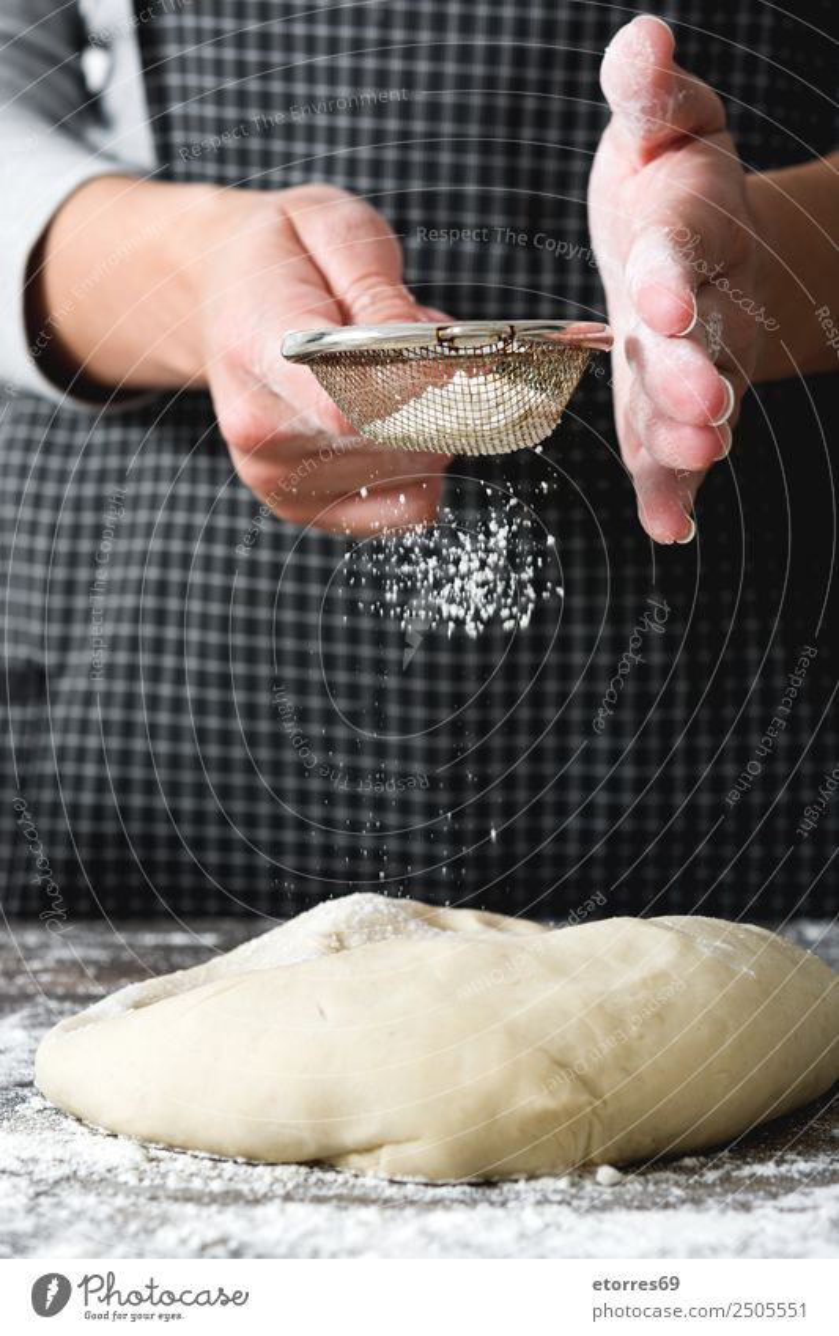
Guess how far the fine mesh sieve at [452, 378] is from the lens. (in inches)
22.4 in

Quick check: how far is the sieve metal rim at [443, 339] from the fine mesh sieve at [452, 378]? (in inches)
1.6 in

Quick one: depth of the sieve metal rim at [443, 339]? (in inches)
20.8 in

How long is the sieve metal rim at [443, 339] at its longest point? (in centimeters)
8.2 cm

